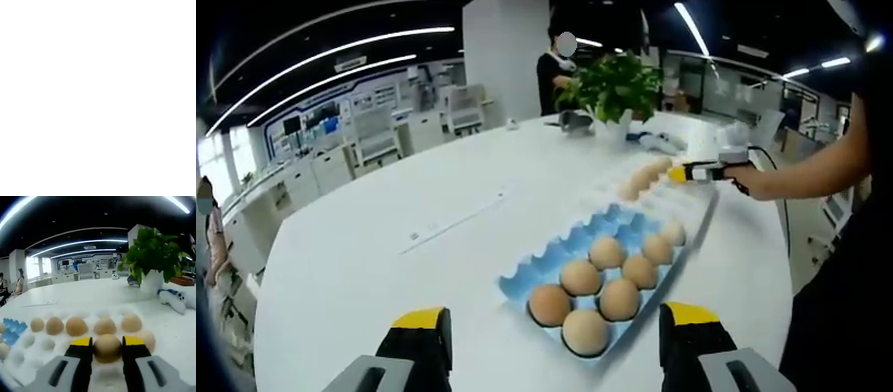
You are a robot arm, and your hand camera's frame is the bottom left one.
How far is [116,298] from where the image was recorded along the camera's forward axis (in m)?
0.35

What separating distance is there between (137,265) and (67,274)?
2.38 meters

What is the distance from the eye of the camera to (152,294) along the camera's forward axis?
0.35 meters

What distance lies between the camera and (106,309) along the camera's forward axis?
0.899 ft

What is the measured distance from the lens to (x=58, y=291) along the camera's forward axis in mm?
563

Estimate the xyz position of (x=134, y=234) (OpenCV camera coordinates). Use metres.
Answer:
(1.264, -2.207, 2.396)

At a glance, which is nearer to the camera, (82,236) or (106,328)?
(106,328)

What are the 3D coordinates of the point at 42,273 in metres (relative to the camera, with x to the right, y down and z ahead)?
(-3.917, -1.454, 4.993)

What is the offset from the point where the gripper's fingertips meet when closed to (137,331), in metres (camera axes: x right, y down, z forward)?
(0.040, 0.004, -0.002)

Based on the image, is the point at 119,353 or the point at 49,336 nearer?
the point at 119,353

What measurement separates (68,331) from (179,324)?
263 millimetres

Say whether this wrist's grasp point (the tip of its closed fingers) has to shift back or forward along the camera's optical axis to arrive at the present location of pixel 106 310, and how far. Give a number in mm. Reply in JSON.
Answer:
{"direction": "forward", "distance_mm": 140}

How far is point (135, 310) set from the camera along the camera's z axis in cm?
24.6

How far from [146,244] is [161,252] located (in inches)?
2.92

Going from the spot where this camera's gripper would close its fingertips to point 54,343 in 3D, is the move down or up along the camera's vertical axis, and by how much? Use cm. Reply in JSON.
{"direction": "down", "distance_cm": 2.3}

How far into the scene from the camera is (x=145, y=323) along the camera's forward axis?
13.2cm

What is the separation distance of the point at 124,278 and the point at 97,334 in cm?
80.1

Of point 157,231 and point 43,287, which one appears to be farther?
point 43,287

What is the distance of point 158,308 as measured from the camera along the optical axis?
23.4cm

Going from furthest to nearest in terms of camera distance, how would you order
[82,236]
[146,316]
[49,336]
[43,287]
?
[82,236] → [43,287] → [146,316] → [49,336]

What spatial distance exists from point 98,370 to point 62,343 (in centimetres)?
7.1

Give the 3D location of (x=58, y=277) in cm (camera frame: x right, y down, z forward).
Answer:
(-120.6, -49.2, 238.7)

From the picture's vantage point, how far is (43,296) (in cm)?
48.2

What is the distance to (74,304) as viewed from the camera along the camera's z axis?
334 mm

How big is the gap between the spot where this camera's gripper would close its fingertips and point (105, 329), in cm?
1.6

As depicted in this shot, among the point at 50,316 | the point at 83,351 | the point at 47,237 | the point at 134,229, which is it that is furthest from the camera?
the point at 47,237

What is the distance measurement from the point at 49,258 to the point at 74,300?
22.477ft
